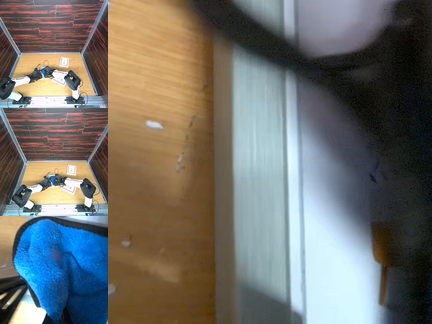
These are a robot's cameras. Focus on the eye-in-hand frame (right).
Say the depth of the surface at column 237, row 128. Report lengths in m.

0.096

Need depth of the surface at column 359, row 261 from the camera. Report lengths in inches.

4.8

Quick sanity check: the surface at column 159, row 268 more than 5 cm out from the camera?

Yes.

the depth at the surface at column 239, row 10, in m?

0.100

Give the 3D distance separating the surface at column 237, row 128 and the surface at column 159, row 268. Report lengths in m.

0.045

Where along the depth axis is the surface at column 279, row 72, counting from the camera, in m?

0.103

